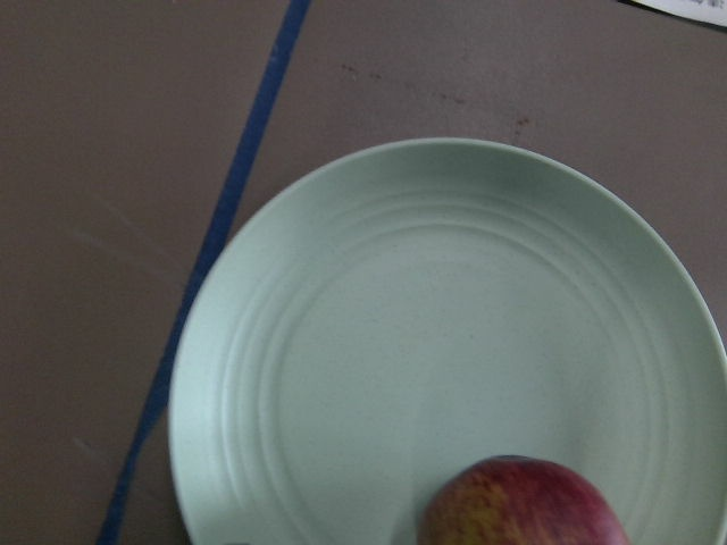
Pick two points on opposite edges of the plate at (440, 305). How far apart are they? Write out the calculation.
Real size: about 14.7 cm
Opposite edges: (448, 139), (448, 478)
Apparent size = 478 - 139 = 339 px
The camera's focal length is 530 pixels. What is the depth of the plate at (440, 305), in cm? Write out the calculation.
Distance = focal length * real size / apparent size = 530 * 14.7 / 339 = 23.0 cm
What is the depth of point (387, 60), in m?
0.267
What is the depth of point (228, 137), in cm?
25.7
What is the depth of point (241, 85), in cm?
26.2
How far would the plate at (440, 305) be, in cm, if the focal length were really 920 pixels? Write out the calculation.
Distance = focal length * real size / apparent size = 920 * 14.7 / 339 = 39.9 cm
